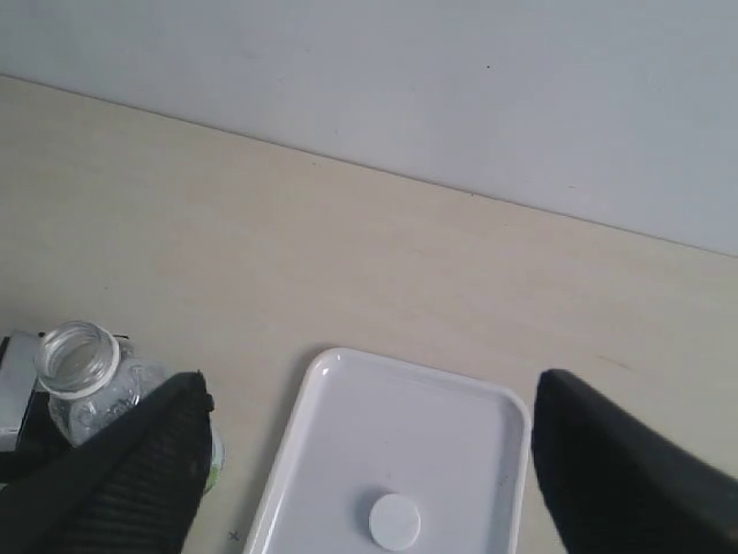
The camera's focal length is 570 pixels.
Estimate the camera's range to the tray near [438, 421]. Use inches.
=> 19.2in
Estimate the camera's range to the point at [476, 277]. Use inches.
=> 22.1in
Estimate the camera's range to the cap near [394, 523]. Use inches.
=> 17.3in
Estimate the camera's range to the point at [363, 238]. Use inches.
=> 23.6in
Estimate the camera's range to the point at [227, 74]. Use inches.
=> 24.0in
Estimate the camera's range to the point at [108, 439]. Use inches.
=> 3.5in
